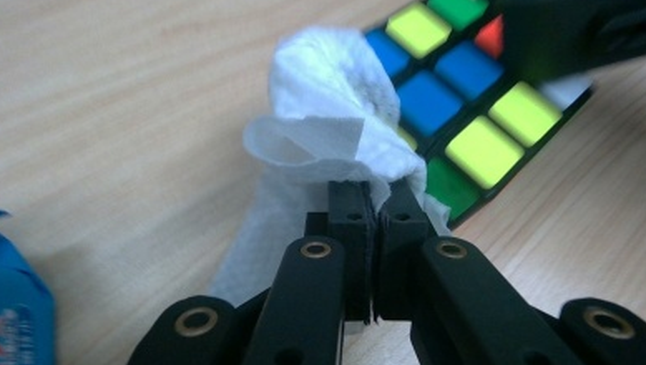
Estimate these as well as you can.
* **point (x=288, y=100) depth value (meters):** 0.08
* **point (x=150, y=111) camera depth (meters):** 0.15
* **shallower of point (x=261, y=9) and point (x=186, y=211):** point (x=186, y=211)
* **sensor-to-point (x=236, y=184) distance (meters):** 0.14
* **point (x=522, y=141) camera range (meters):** 0.09
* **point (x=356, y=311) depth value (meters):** 0.07
